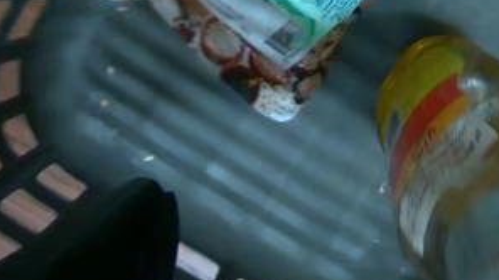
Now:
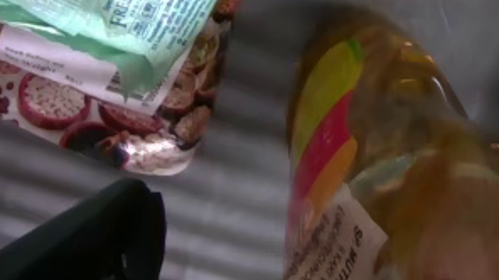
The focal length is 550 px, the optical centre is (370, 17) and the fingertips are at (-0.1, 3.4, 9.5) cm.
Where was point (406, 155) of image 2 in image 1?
out of view
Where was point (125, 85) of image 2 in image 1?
[289, 39]
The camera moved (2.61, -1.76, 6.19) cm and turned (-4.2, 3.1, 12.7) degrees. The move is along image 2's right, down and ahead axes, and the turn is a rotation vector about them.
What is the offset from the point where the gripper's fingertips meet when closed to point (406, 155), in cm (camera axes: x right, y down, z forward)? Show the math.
Same point in image 1: out of view, so can't triangulate
Depth by eye ≈ 9.0 cm
Right of the camera = (x − centre x) × depth ÷ focal length = (406 − 370) × 9.0 ÷ 550 = 0.6 cm
Down from the camera = (y − centre y) × depth ÷ focal length = (155 − 17) × 9.0 ÷ 550 = 2.3 cm
From the fingertips = (right, down, depth) − fingertips = (0.6, 2.3, 9.0) − (-0.1, 3.4, 9.5) = (0.7, -1.1, -0.5) cm
If I closed now, would that point be between the fingertips? maybe
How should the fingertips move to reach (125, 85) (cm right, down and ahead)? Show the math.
Same point in image 1: (289, 39)
Lens distortion: small
With the camera's turn undone = (289, 39) rotated by (4.2, -3.1, -12.7) degrees = (261, 20)
Disparity in x = 261 − 125 = 136 px
Pixels from centre = 261 − 370 = -109 px
Depth = (focal length × move right − pixels from centre × move ahead) ÷ disparity = (550 × 2.61 − (-109) × 6.19) ÷ 136 = (1435.5 − (-674.71)) ÷ 136 = 2110.21 ÷ 136 = 15.5 cm
Right of the camera = (x − centre x) × depth ÷ focal length = (125 − 370) × 15.5 ÷ 550 = -6.9 cm
Down from the camera = (y − centre y) × depth ÷ focal length = (85 − 17) × 15.5 ÷ 550 = 1.9 cm
From the fingertips = (right, down, depth) − fingertips = (-6.9, 1.9, 15.5) − (-0.1, 3.4, 9.5) = (-6.8, -1.5, 6.0) cm
If I closed now, would that point be between the fingertips? no
